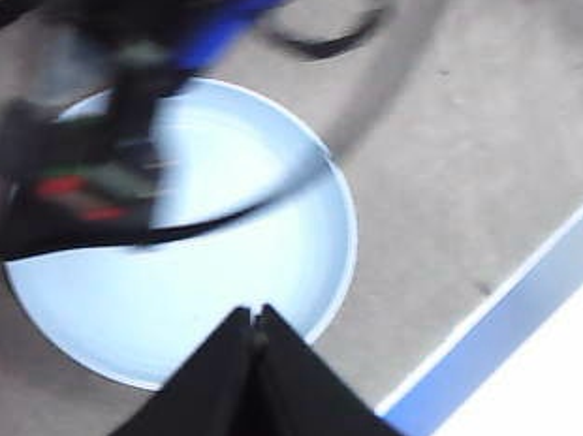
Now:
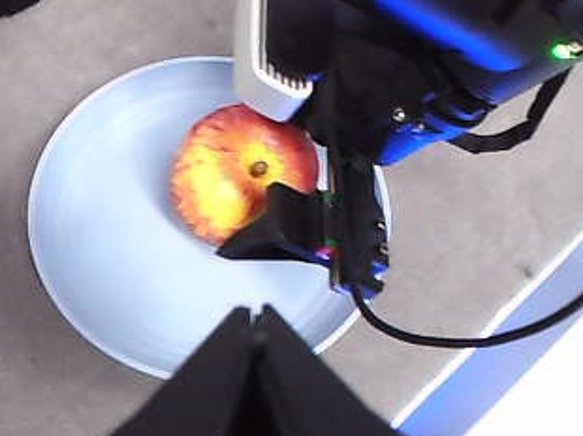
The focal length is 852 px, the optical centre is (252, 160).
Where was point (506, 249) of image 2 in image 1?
[466, 267]
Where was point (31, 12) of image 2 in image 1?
[8, 30]
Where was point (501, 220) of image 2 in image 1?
[460, 240]
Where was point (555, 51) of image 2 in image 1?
moved
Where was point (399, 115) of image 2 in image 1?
moved
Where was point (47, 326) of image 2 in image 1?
[17, 335]
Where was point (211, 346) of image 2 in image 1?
on the gripper
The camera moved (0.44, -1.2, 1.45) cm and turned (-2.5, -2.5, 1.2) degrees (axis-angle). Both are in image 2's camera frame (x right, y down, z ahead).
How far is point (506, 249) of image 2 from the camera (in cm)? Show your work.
In image 1: (466, 267)
Lens distortion: small
With the camera's turn undone = (466, 267) rotated by (2.5, 2.5, -1.2) degrees = (507, 226)
Disparity in y = 226 - 249 = -23 px
Pixels from centre = 226 - 160 = 66 px
Depth = (focal length * move down - pixels from centre * move ahead) / disparity = (852 * (-1.2) - 66 * 1.45) / (-23) = (-1022.4 - 95.7) / (-23) = -1118.1 / (-23) = 48.6 cm
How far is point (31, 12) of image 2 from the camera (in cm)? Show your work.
In image 1: (8, 30)
Lens distortion: small
With the camera's turn undone = (8, 30) rotated by (2.5, 2.5, -1.2) degrees = (43, -2)
Disparity in y = -2 - 12 = -14 px
Pixels from centre = -2 - 160 = -162 px
Depth = (focal length * move down - pixels from centre * move ahead) / disparity = (852 * (-1.2) - (-162) * 1.45) / (-14) = (-1022.4 - (-234.9)) / (-14) = -787.5 / (-14) = 56.2 cm
